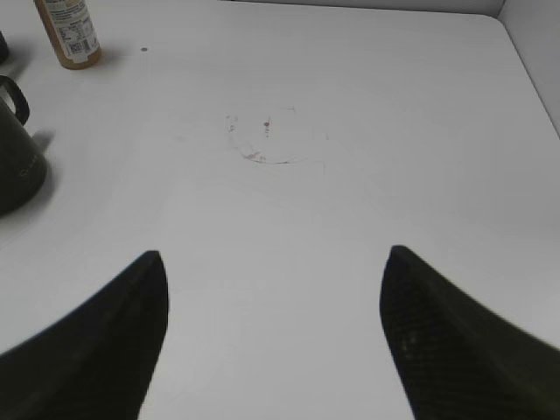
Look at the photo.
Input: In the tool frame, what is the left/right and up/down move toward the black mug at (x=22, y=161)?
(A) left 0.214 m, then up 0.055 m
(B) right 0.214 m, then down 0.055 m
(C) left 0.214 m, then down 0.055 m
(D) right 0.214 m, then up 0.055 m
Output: (C)
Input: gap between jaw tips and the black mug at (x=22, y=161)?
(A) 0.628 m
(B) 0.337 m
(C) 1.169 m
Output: (B)
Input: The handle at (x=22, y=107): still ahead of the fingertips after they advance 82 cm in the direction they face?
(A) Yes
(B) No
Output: (B)
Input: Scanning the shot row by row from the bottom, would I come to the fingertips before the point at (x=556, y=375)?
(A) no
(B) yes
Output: (A)
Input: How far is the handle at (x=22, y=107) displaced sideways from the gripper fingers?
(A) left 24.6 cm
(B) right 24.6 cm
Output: (A)
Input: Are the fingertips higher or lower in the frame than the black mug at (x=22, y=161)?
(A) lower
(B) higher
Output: (A)
